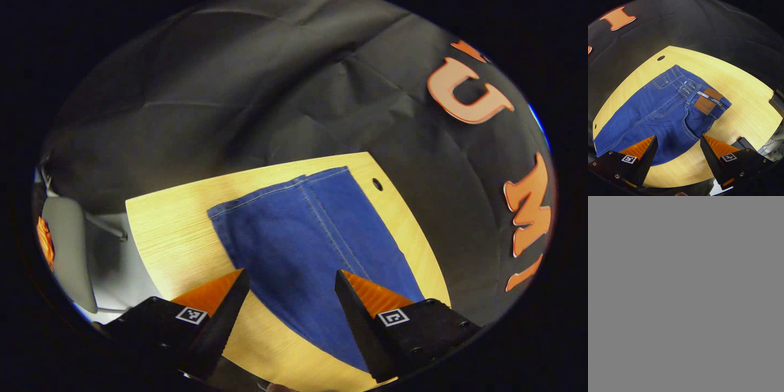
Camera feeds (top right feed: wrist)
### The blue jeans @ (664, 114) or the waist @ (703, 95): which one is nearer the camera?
waist

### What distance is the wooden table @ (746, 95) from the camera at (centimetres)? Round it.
20

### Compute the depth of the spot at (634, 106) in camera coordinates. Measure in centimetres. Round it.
29

